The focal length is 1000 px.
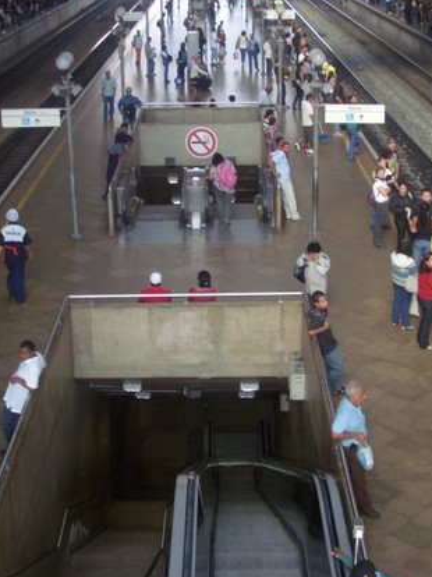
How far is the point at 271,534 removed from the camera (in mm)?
10068

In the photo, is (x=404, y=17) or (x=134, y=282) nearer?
(x=134, y=282)

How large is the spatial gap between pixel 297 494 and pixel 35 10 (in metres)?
46.3

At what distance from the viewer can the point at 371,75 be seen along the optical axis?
125ft

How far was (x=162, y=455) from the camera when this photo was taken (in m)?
18.6

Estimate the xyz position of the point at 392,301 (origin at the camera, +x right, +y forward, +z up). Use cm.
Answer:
(257, 1458, -19)

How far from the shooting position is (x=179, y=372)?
1479cm

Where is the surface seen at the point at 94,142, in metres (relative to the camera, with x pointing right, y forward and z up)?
(-3.08, 25.06, 3.68)

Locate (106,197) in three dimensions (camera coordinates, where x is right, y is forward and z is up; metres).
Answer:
(-2.06, 18.71, 1.72)

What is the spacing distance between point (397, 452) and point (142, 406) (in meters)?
8.78

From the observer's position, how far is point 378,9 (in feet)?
183

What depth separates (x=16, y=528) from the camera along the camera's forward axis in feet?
32.6

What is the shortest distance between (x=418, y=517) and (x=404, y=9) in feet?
143

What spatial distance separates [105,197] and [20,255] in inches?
234

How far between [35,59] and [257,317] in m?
30.6

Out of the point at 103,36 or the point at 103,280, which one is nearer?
the point at 103,280

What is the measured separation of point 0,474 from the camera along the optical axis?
30.5ft

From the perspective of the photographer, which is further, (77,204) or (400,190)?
(77,204)

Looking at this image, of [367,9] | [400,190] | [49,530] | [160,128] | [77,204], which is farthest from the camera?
[367,9]

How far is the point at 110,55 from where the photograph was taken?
42.3 metres

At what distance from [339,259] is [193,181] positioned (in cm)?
364

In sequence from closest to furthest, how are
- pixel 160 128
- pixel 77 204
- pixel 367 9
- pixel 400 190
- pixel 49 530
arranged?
pixel 49 530
pixel 400 190
pixel 77 204
pixel 160 128
pixel 367 9

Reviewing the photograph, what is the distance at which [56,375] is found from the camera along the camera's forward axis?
13008mm
